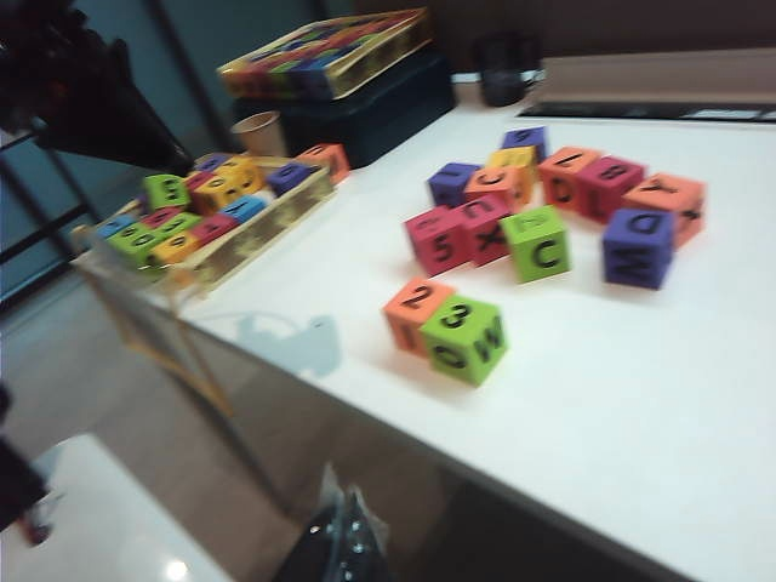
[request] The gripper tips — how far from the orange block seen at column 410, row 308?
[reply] Estimated at 39.3 cm.
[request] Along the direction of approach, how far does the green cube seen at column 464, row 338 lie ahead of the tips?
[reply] Approx. 29.2 cm.
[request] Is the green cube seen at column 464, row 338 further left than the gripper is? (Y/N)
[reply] N
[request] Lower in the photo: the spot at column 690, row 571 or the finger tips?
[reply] In the photo, the spot at column 690, row 571 appears lower than the finger tips.
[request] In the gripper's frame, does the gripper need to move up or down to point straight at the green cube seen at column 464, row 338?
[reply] In the end effector's frame, the vertical direction toward the green cube seen at column 464, row 338 is down.
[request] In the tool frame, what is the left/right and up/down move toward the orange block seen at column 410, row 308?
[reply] Move 1.5 cm to the right and 18.8 cm down.
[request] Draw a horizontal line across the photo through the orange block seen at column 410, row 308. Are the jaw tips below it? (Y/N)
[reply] Y.
